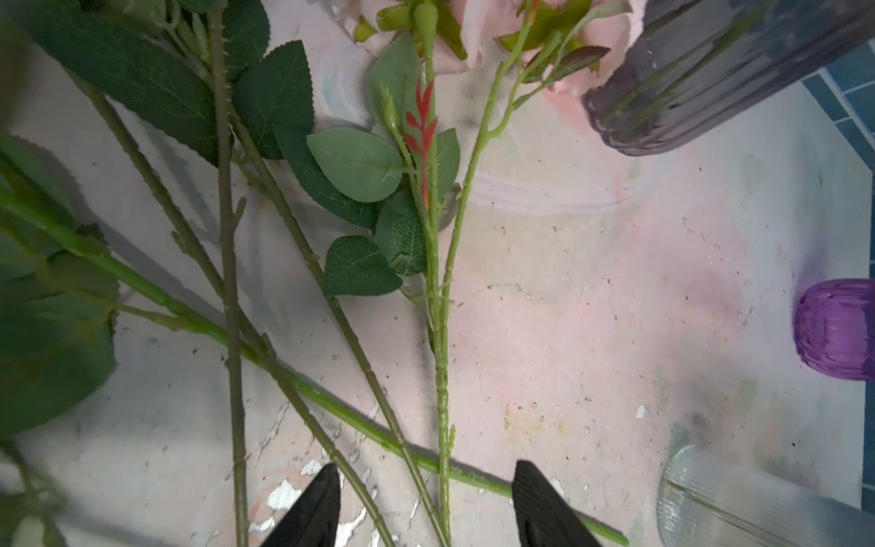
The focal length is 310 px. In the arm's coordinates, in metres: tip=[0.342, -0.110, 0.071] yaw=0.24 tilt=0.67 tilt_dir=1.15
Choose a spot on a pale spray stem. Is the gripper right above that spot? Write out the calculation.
Pale spray stem: at (440, 379)
Going straight down, the gripper lands at: (373, 408)
Error right in the image ≈ 0.029 m
Error up in the image ≈ 0.013 m
Image right, in the arm's axes = (cos(yaw), sin(yaw)) = (cos(0.24), sin(0.24)) = (0.971, 0.238)
Image up, in the arm's axes = (-sin(yaw), cos(yaw)) = (-0.238, 0.971)
Move = error right × image right + error up × image up = 0.029 × (0.971, 0.238) + 0.013 × (-0.238, 0.971) = (0.025, 0.020) m
Goal = tip + move = (0.342, -0.110) + (0.025, 0.020) = (0.367, -0.090) m
Length of the move = √(0.025² + 0.020²) = 0.032 m
Lined up (within 0.02 m)? 0.032 ≥ 0.02, so no
